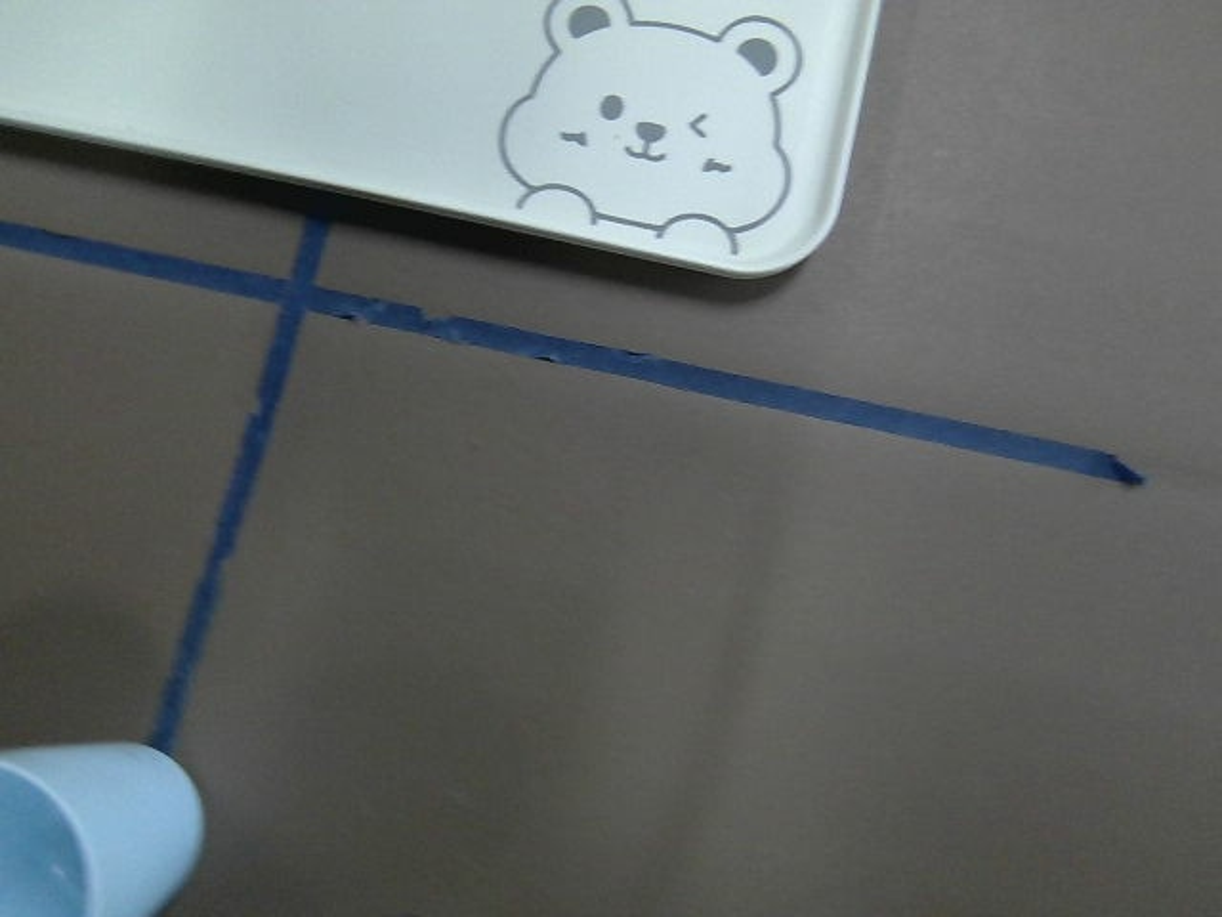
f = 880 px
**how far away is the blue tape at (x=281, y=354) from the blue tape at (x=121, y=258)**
7.4 centimetres

